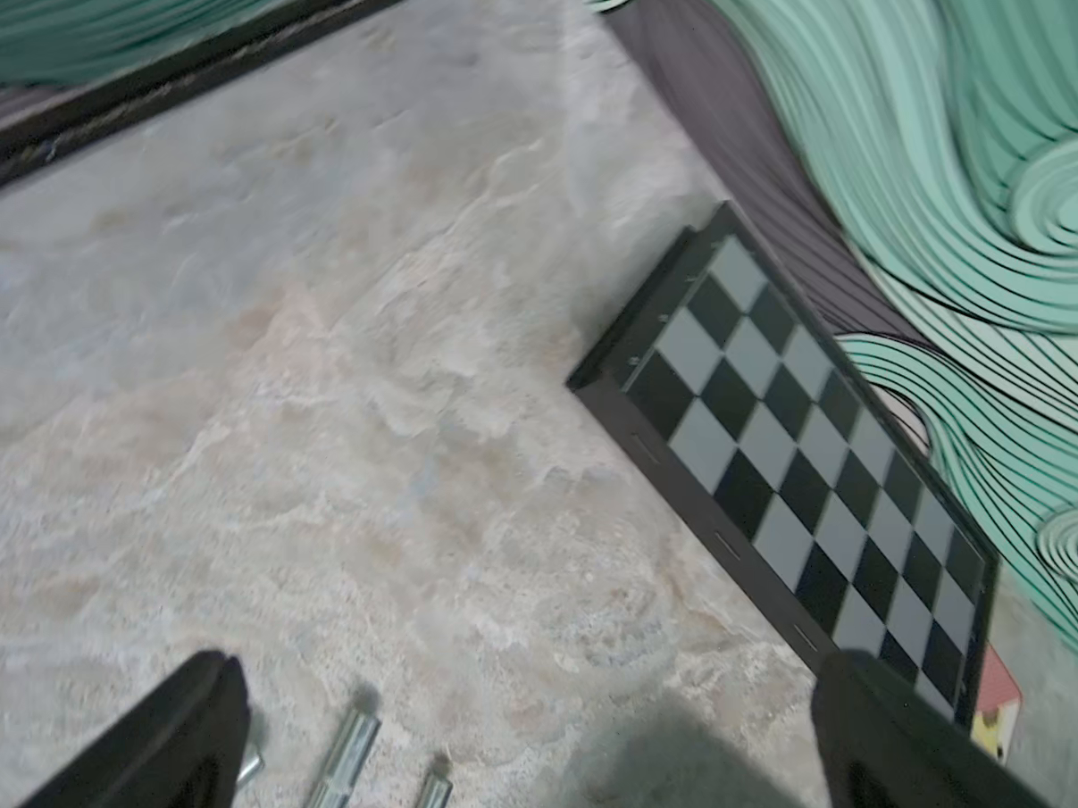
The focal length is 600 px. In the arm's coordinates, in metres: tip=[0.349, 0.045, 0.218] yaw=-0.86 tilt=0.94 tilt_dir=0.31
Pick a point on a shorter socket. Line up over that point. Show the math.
Shorter socket: at (328, 797)
Spot straight below the gripper: (305, 619)
Gap right in the image ≈ 0.018 m
Gap up in the image ≈ -0.065 m
Image right, in the arm's axes = (cos(yaw), sin(yaw)) = (cos(-0.86), sin(-0.86)) = (0.652, -0.758)
Image up, in the arm's axes = (-sin(yaw), cos(yaw)) = (0.758, 0.652)
Move = gap right * image right + gap up * image up = 0.018 * (0.652, -0.758) + (-0.065) * (0.758, 0.652) = (-0.038, -0.056) m
Goal = tip + move = (0.349, 0.045) + (-0.038, -0.056) = (0.311, -0.011) m
Length of the move = sqrt((-0.038)^2 + (-0.056)^2) = 0.068 m
Lined up to begin with (within 0.02 m)? 0.068 >= 0.02, so no
